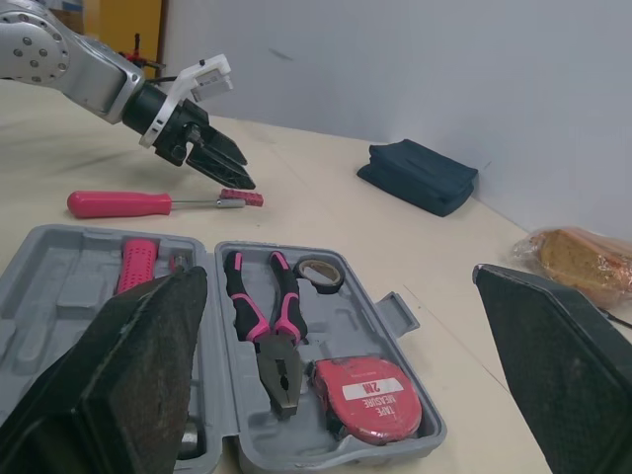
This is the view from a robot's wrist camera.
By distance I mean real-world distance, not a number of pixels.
[request] Distance, pixel (448, 342) to pixel (551, 406)?
[reply] 273 millimeters
[request] Depth reading at pixel (575, 337)?
[reply] 63 millimeters
[request] Are the camera and pixel (585, 276) less than 900 millimeters apart?
[reply] yes
[request] Report the depth value at pixel (448, 342).
[reply] 327 millimeters
[request] Please report the distance between the lens and pixel (484, 167).
[reply] 779 millimeters
[request] Estimate how far from the lens pixel (47, 208) is.
[reply] 330 millimeters
[request] Pixel (551, 406) is how far from the camera?
[reply] 69 millimeters
